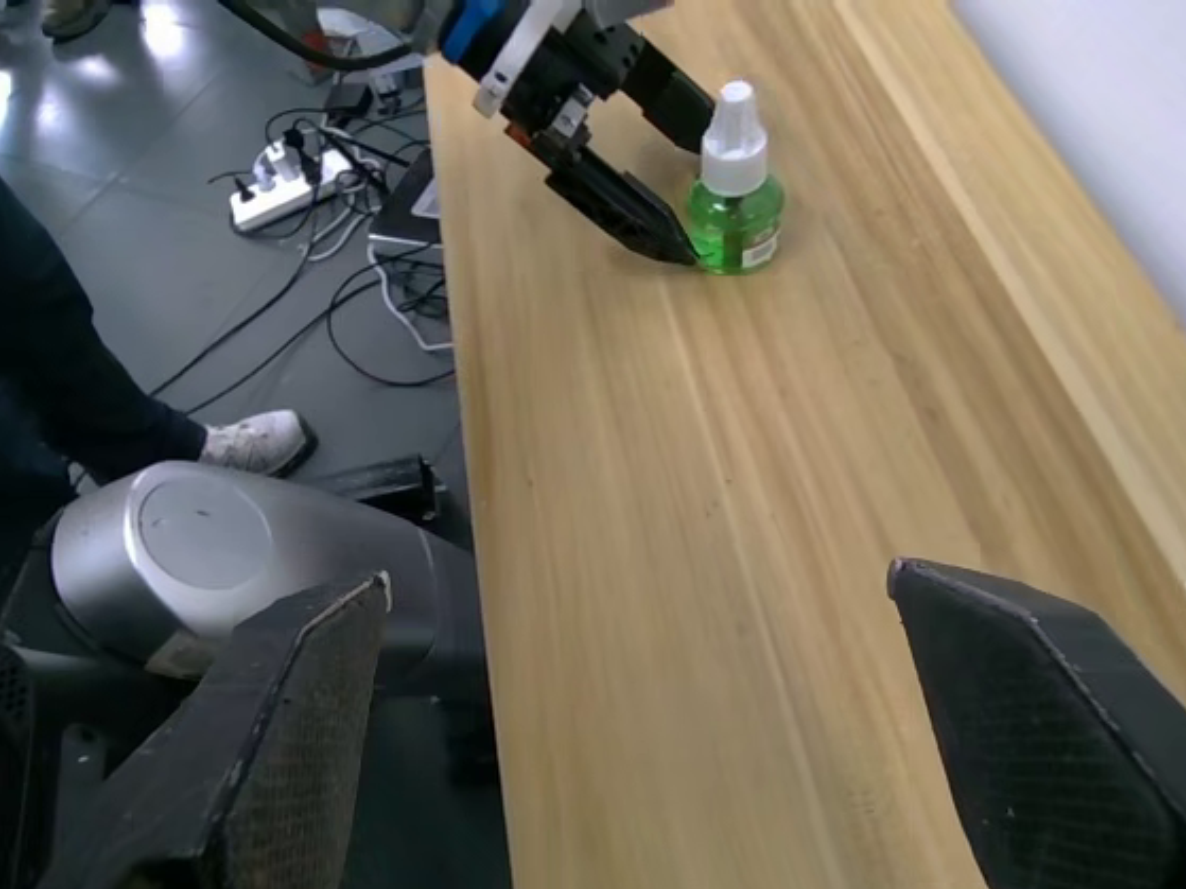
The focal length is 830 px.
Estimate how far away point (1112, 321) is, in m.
0.371
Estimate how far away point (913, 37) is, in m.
0.482
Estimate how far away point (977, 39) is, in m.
0.476
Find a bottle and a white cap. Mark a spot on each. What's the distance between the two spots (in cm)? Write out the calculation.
Bottle: at (735, 202), depth ~ 37.6 cm
White cap: at (735, 138), depth ~ 35.4 cm
Difference in the image plane ~ 2.0 cm
Depth difference = 37.6 - 35.4 = 2.2 cm
Distance = sqrt(difference in the image plane**2 + depth difference**2) = sqrt(2.0**2 + 2.2**2) = 3.0 cm
